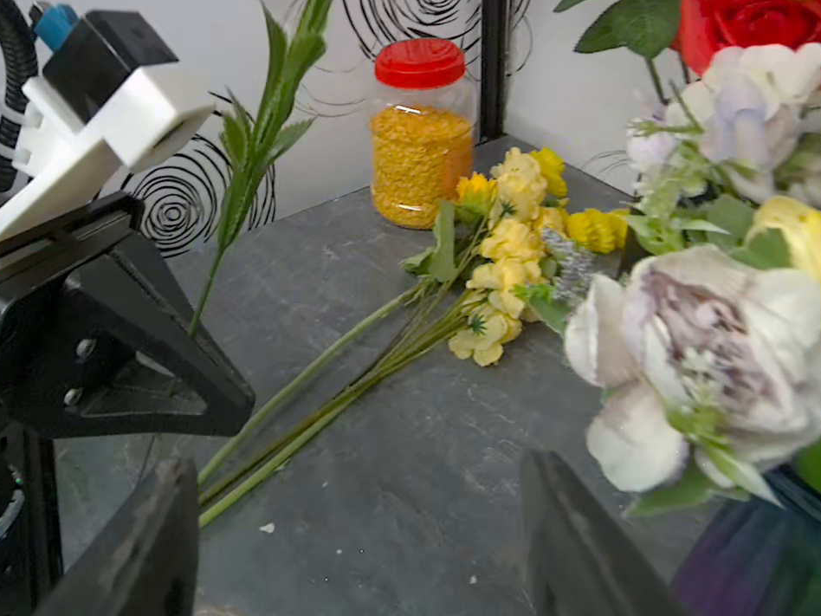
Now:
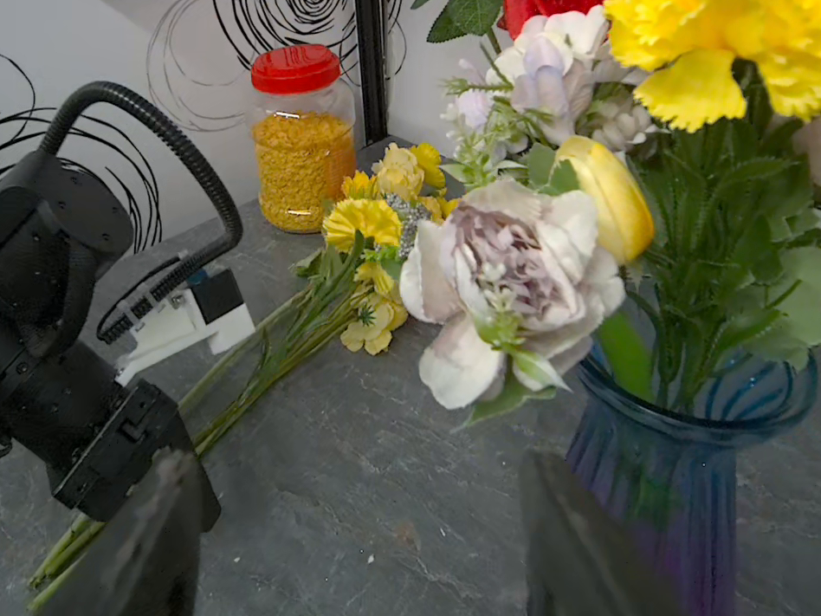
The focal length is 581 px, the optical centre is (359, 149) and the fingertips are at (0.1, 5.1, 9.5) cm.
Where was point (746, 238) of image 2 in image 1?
out of view
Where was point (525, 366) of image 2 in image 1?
[722, 465]
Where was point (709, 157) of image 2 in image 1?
out of view
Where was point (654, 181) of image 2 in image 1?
out of view
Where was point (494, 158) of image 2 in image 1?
[674, 208]
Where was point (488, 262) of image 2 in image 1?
[688, 344]
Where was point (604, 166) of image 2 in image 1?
out of view
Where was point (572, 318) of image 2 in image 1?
[788, 423]
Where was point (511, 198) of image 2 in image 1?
[707, 267]
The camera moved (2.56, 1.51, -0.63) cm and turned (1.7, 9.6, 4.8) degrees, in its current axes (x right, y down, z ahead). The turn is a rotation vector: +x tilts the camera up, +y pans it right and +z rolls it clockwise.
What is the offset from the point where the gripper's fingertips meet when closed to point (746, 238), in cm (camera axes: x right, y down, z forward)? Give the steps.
Same point in image 1: out of view, so can't triangulate
Depth by eye ≈ 21.6 cm
Right of the camera ≈ 14.4 cm
Down from the camera ≈ 3.1 cm
From the fingertips = (right, down, depth) - fingertips = (14.4, 3.1, 21.6) - (0.1, 5.1, 9.5) = (14.3, -2.0, 12.1) cm
Between the fingers? no
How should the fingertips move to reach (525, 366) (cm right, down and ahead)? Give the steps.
Same point in image 1: (722, 465)
Lens distortion: small
Without the rotation = (722, 465) rotated by (-1.7, -9.6, -4.8) degrees = (626, 433)
Parallax in x = 626 - 525 = 101 px
Pixels from centre = 626 - 359 = 267 px
Depth = (focal length · move right - pixels from centre · move ahead) / parallax = (581 · 2.56 - 267 · (-0.63)) / 101 = (1487.36 - (-168.21)) / 101 = 1655.57 / 101 = 16.4 cm
Right of the camera ≈ 4.7 cm
Down from the camera ≈ 5.7 cm
From the fingertips = (right, down, depth) - fingertips = (4.7, 5.7, 16.4) - (0.1, 5.1, 9.5) = (4.6, 0.6, 6.9) cm
Between the fingers? no
